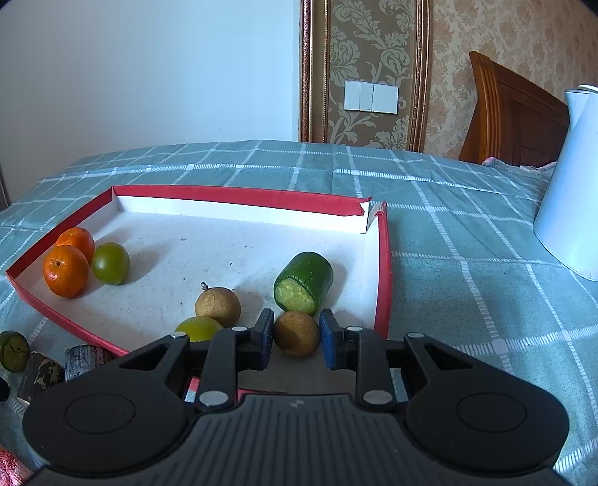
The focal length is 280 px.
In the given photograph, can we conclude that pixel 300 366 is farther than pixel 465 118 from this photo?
No

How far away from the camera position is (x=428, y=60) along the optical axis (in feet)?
2.161

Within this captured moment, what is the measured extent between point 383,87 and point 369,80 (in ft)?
0.156

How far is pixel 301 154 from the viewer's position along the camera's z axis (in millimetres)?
479

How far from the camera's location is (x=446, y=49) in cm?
67.2

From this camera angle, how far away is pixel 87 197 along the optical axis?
13.95 inches

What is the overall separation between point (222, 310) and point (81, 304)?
13.4 cm

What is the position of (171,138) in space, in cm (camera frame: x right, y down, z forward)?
(-39.0, -34.4, 75.9)

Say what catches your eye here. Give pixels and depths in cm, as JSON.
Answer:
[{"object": "checked table", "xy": [467, 232], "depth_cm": 27.4}]

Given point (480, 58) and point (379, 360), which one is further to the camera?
point (480, 58)

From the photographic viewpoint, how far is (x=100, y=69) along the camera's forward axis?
1.876 ft

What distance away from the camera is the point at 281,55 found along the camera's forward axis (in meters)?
0.676

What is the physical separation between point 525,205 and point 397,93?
53.7 centimetres

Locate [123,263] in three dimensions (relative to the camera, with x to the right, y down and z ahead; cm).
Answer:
(-13.6, 1.1, 18.9)

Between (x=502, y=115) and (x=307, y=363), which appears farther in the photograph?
(x=502, y=115)

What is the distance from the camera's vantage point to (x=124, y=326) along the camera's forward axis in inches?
6.45

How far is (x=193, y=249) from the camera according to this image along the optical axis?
0.237 meters

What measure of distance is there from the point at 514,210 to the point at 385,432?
17.42 inches
